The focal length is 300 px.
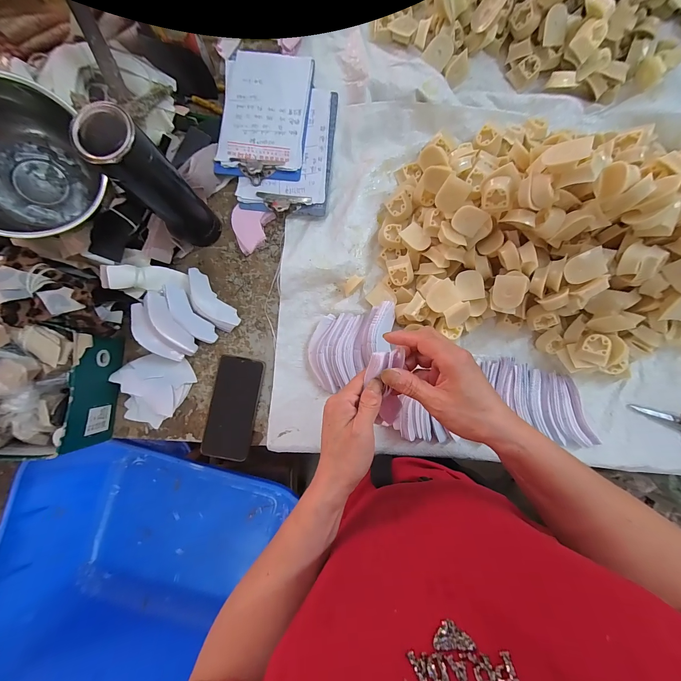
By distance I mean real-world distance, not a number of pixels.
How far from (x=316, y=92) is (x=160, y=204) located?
0.339 m

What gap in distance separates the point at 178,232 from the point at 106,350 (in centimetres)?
21.6

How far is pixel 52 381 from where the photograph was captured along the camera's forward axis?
443 millimetres

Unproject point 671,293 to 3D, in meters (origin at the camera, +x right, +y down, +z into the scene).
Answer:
(0.440, -0.062, 0.394)

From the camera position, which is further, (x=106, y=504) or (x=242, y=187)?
(x=106, y=504)

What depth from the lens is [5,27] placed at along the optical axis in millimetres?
426

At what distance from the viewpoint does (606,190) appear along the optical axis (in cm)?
35.6

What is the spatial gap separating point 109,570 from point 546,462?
983 mm

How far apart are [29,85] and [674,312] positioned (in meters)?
0.880

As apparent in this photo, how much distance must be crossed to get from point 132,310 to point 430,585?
52.7 centimetres

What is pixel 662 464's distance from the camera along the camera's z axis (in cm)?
49.1

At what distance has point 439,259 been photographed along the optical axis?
45.6cm

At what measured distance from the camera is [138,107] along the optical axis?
1.511 feet

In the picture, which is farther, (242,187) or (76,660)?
(76,660)

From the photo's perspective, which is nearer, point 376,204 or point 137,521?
point 376,204

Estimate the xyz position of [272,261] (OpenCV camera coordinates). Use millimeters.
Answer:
(-119, -138, 518)

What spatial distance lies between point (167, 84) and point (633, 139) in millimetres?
706

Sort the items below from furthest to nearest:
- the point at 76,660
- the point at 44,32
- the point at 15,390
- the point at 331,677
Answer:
the point at 76,660 → the point at 44,32 → the point at 15,390 → the point at 331,677

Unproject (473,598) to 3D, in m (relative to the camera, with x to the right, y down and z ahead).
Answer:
(0.080, 0.156, 0.179)

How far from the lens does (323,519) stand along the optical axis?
0.851ft

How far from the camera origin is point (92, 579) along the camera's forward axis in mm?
700

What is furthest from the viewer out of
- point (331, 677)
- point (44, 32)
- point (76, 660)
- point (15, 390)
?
point (76, 660)

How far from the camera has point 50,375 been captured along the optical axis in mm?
432
